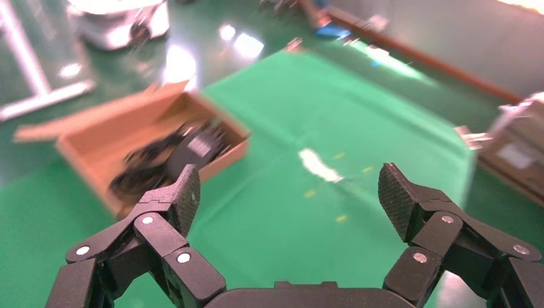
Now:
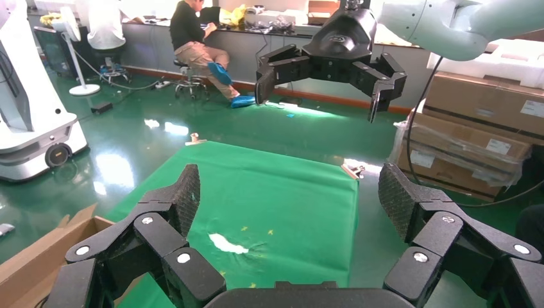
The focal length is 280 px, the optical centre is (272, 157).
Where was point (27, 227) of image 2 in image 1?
[102, 92]
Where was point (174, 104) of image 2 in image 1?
[256, 16]
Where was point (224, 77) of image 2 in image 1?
[317, 0]
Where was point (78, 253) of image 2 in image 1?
on the gripper
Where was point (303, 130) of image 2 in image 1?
[383, 84]
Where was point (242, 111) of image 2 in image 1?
[323, 45]
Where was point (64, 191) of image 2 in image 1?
[137, 72]
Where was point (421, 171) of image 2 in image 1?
[508, 169]
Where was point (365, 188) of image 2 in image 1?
hidden
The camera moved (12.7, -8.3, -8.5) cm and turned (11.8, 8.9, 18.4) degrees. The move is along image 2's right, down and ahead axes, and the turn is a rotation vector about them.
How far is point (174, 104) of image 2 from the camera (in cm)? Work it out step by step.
In image 1: (256, 16)
Lens distortion: small
Without the rotation = (256, 16) rotated by (-11.8, -8.9, -18.4) degrees = (182, 97)
Parallax in x = 182 - 174 = 8 px, too small to triangulate
Depth by eye ≈ 381.7 cm
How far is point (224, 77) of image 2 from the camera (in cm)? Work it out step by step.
In image 1: (317, 0)
Lens distortion: small
Without the rotation = (317, 0) rotated by (-11.8, -8.9, -18.4) degrees = (233, 69)
Parallax in x = 233 - 224 = 9 px, too small to triangulate
Depth by eye ≈ 367.4 cm
